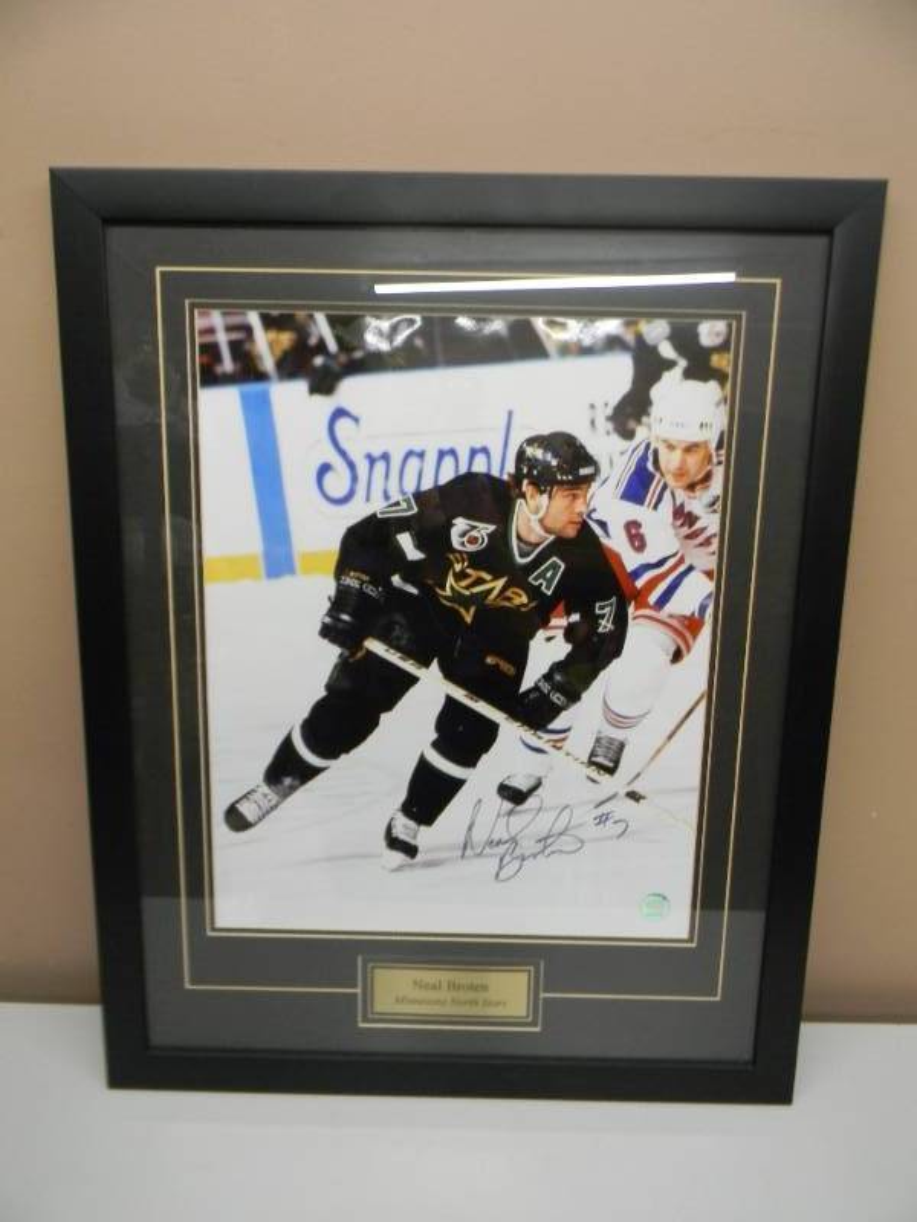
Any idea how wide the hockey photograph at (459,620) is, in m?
Approximately 0.515 m
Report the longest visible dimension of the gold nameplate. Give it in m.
Approximately 0.129 m
